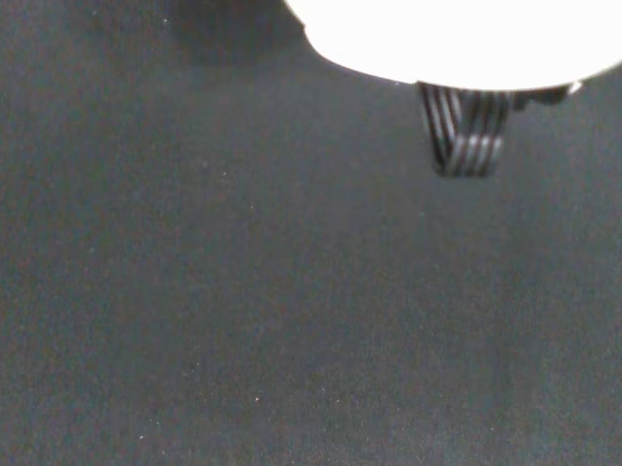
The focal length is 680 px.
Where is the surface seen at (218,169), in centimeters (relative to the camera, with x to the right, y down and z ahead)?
(-3.2, -2.2, 24.1)

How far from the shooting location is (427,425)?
22.2 centimetres

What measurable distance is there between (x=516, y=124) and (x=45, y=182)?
16.6cm

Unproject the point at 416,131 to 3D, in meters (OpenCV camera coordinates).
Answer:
(0.038, -0.036, 0.243)

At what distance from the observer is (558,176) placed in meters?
0.24

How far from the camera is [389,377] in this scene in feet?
0.74

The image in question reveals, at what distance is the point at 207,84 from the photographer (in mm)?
247

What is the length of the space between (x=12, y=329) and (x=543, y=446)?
0.584 feet

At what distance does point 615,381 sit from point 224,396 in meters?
0.13

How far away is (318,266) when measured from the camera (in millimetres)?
234

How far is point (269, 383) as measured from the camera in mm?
225

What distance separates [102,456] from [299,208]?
103 millimetres

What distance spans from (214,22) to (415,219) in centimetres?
10.2

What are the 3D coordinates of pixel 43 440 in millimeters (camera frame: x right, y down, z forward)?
(-86, 67, 222)

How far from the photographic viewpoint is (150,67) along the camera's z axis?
24.9 cm

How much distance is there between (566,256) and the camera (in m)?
0.23

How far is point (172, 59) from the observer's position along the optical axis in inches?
9.82

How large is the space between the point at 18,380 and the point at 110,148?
0.274 feet
